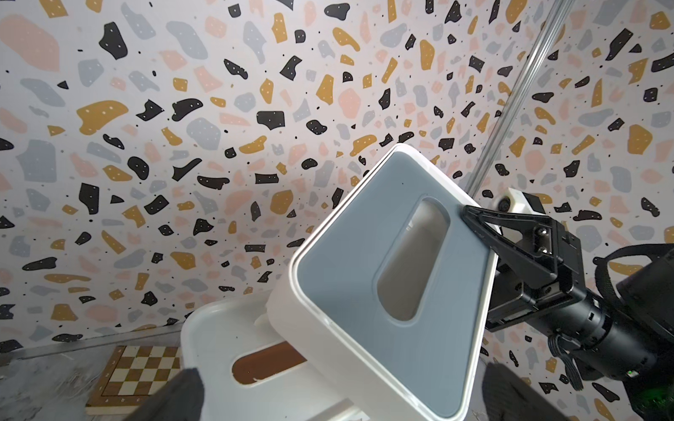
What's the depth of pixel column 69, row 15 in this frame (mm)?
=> approx. 404mm
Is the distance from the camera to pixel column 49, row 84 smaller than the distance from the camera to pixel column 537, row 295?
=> nope
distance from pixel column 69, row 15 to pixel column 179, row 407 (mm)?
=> approx. 541mm
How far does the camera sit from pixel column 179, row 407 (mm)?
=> approx. 81mm
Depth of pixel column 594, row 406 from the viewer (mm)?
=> approx. 662mm
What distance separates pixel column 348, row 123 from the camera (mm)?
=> approx. 655mm
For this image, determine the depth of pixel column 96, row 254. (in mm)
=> approx. 575mm
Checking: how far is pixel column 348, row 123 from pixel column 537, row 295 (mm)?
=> approx. 518mm
